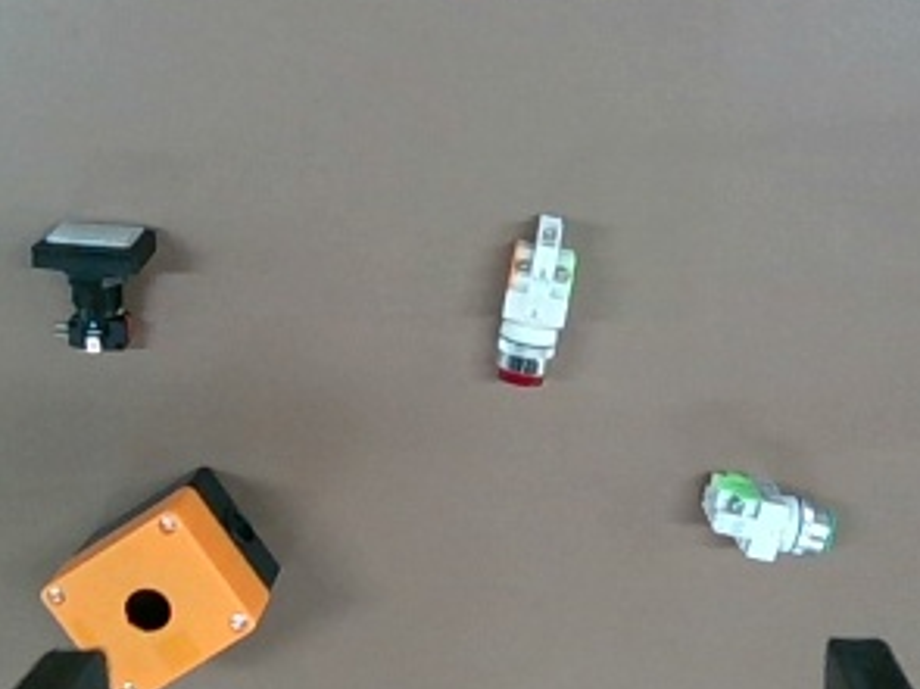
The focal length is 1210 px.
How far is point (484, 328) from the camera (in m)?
0.616
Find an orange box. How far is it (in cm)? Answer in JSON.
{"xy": [154, 593], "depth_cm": 56.9}
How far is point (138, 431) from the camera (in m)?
0.618
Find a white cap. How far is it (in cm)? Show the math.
Location: (92, 279)
Opposite edges: (93, 222), (93, 350)
Apparent size = 350 − 222 = 128 px
Actual size ≈ 6.4 cm
Depth = focal length × actual size ÷ apparent size = 1210 × 6.4 ÷ 128 = 60.5 cm
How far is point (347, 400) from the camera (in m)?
0.619
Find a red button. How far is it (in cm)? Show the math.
Location: (534, 300)
Opposite edges: (520, 381), (553, 216)
Apparent size = √((553 − 520)² + (381 − 216)²) = 168 px
Actual size ≈ 8.2 cm
Depth = focal length × actual size ÷ apparent size = 1210 × 8.2 ÷ 168 = 59.1 cm
